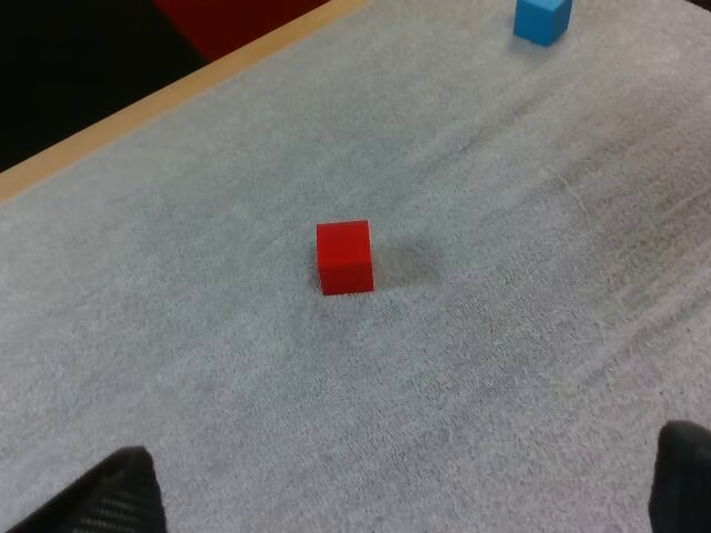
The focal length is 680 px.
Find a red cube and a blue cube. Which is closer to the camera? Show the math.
Red cube: pixel (346, 257), depth ≈ 46.5 cm
Blue cube: pixel (542, 19), depth ≈ 61.8 cm
Compare the depths: 46.5 < 61.8
Answer: red cube
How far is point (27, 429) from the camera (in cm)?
45.3
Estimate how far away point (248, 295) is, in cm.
50.1
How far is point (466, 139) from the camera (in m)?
0.576
